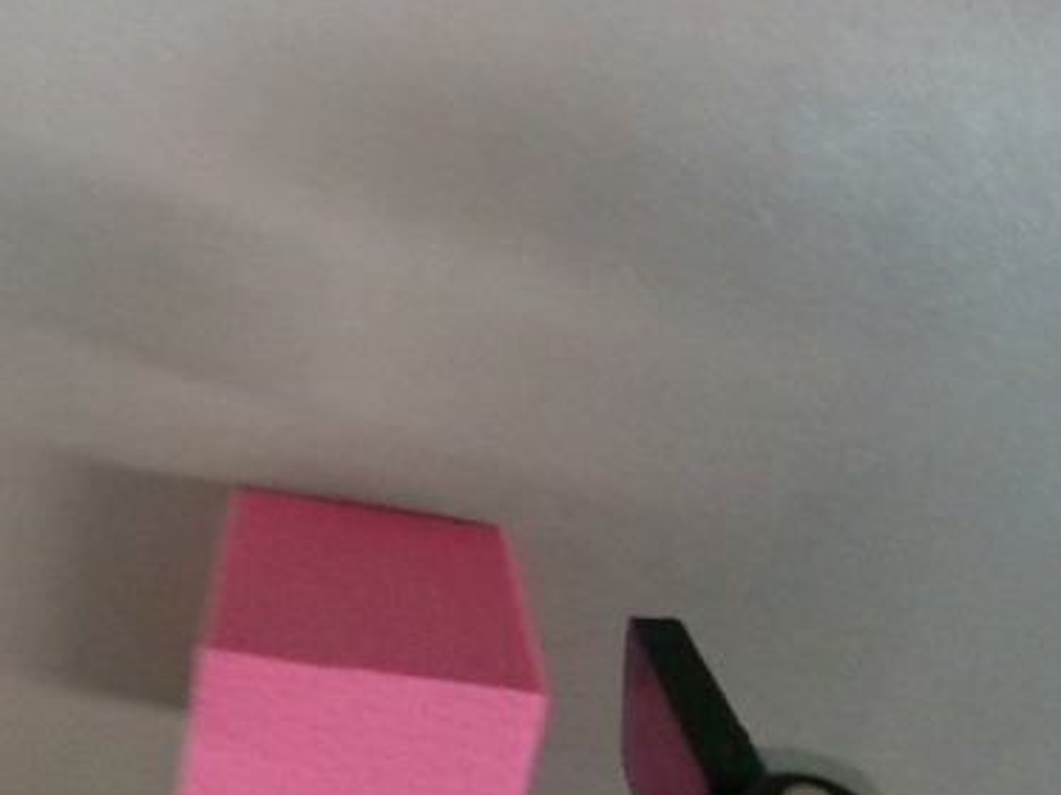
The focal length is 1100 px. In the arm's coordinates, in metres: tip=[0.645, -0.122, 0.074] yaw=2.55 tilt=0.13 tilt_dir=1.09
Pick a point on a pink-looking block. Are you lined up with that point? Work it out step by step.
Pink-looking block: at (367, 719)
Going straight down, the gripper lands at: (319, 464)
Error right in the image ~ 0.010 m
Error up in the image ~ -0.022 m
Image right, in the arm's axes = (cos(yaw), sin(yaw)) = (cos(2.55), sin(2.55)) = (-0.830, 0.558)
Image up, in the arm's axes = (-sin(yaw), cos(yaw)) = (-0.558, -0.830)
Move = error right * image right + error up * image up = 0.010 * (-0.830, 0.558) + (-0.022) * (-0.558, -0.830) = (0.004, 0.024) m
Goal = tip + move = (0.645, -0.122) + (0.004, 0.024) = (0.649, -0.098) m
Length of the move = sqrt(0.004**2 + 0.024**2) = 0.024 m
Lined up (within 0.02 m)? 0.024 >= 0.02, so no
